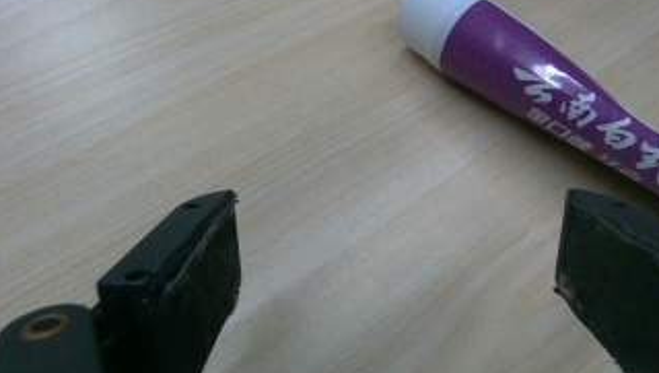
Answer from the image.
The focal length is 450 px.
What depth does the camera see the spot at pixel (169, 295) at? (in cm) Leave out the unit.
6.6

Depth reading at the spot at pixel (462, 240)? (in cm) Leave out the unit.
13.3

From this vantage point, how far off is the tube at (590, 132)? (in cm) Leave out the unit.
12.8

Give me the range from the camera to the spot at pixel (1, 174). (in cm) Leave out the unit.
14.6

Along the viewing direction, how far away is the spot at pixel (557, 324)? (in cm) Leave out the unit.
11.9

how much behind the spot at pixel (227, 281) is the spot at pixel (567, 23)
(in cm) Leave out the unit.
9.2

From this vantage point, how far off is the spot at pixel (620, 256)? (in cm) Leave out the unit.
7.2

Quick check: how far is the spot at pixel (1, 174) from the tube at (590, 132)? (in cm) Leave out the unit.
18.1

